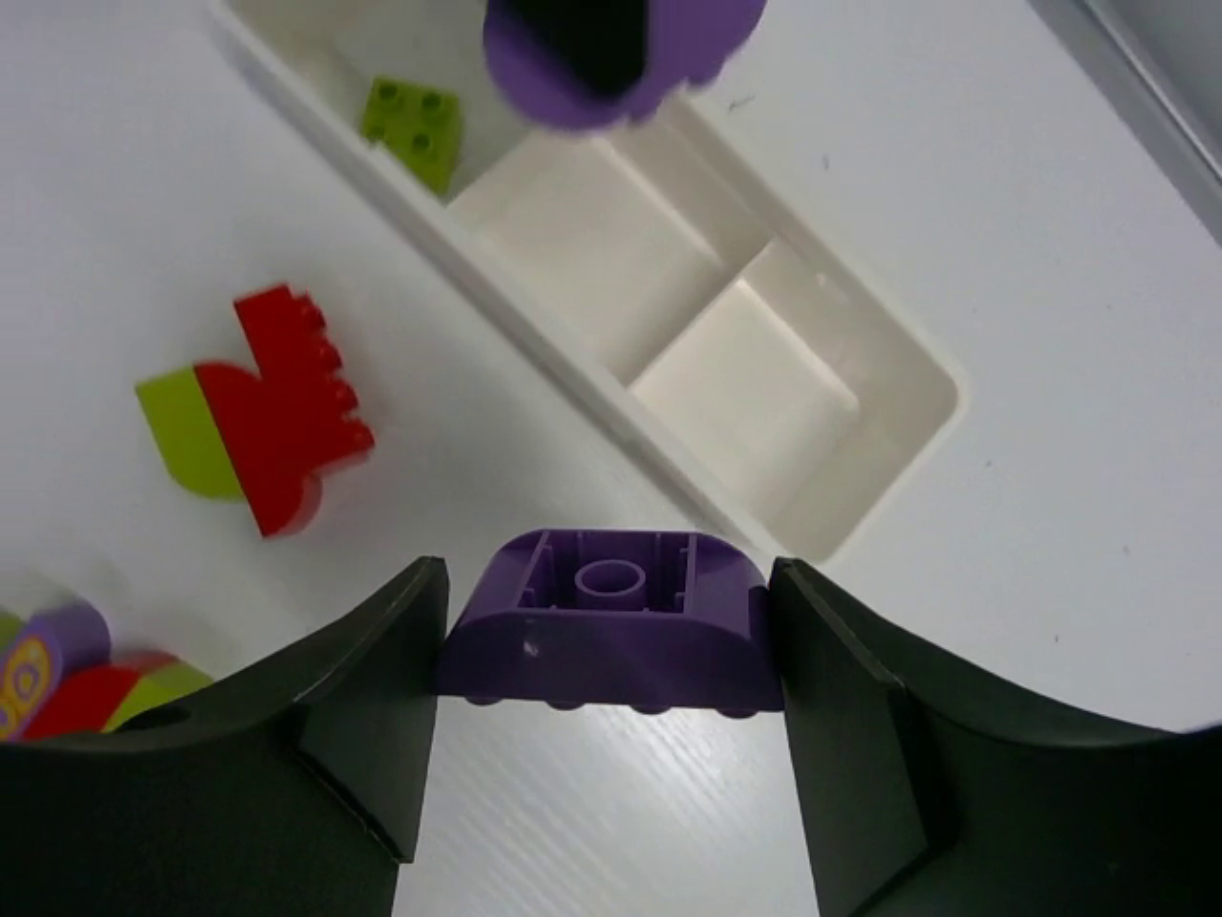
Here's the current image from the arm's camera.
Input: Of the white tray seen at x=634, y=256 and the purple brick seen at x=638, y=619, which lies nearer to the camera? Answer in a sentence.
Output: The nearer to the camera, of the white tray seen at x=634, y=256 and the purple brick seen at x=638, y=619, is the purple brick.
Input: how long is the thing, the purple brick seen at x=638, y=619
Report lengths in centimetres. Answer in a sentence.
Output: The length of the purple brick seen at x=638, y=619 is about 5.2 cm.
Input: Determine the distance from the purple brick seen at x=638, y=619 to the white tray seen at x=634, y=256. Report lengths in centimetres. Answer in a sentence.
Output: The Euclidean distance from the purple brick seen at x=638, y=619 to the white tray seen at x=634, y=256 measures 21.1 cm.
